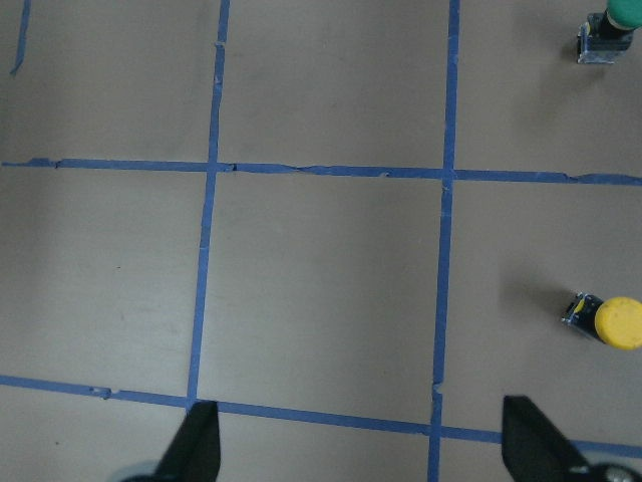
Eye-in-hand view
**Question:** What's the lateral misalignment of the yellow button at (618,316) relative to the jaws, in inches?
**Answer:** 8.0 inches right.

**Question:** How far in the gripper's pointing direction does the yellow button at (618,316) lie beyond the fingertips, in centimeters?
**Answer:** That'd be 18.0 centimeters.

